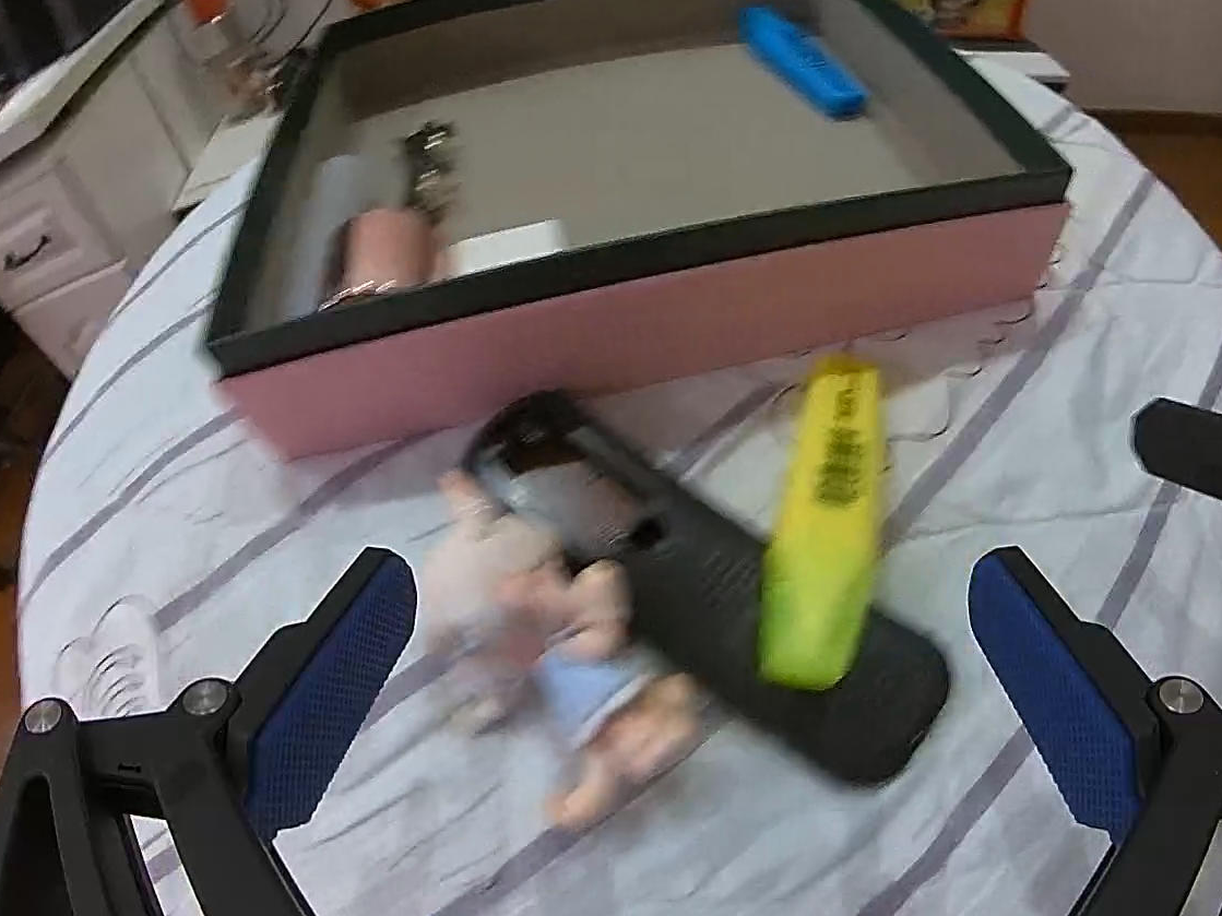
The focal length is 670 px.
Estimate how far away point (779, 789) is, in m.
0.137
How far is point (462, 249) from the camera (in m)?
0.219
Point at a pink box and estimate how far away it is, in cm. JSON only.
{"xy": [730, 224], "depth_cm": 17.4}
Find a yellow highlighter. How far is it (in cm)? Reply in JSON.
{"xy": [820, 564], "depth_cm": 14.9}
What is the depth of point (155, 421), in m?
0.207
